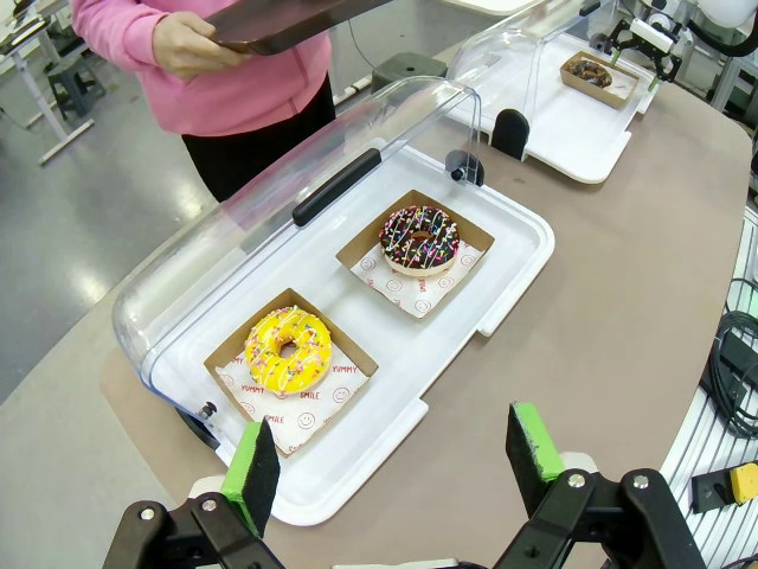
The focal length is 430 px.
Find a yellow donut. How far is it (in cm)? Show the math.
Pixel: (293, 373)
Opposite edges: (248, 364), (330, 336)
Span in pixels = sqrt((330 - 248)**2 + (364 - 336)**2) = 87 px
True span ~ 9.2 cm
Distance = focal length * true span / span in pixels = 430 * 9.2 / 87 = 45.5 cm
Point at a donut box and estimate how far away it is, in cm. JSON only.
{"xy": [617, 94], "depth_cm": 68.8}
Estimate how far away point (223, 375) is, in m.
0.45
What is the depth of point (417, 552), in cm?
35.7
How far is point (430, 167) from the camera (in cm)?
57.8
